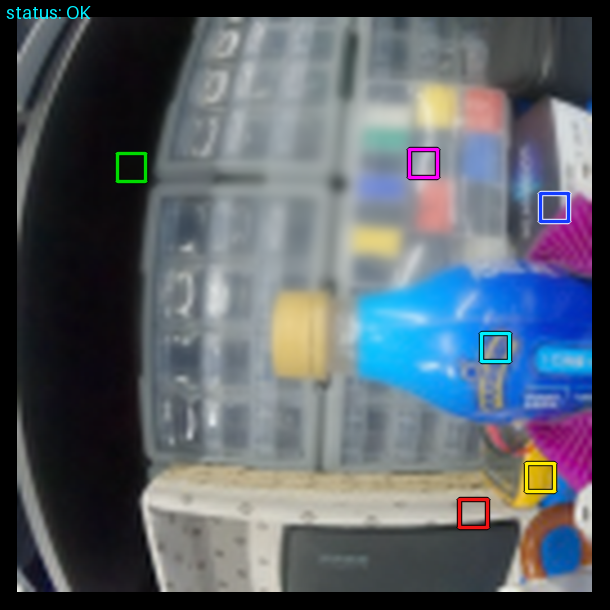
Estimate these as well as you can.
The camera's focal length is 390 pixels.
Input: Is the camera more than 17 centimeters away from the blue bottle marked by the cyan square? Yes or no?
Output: No
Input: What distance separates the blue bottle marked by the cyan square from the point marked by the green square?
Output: ~45.6 centimeters
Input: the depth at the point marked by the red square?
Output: ~26.7 centimeters
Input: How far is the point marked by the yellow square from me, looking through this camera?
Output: ~24.9 centimeters
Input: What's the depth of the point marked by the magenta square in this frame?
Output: ~30.3 centimeters
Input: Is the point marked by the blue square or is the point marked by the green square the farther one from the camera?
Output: The point marked by the green square
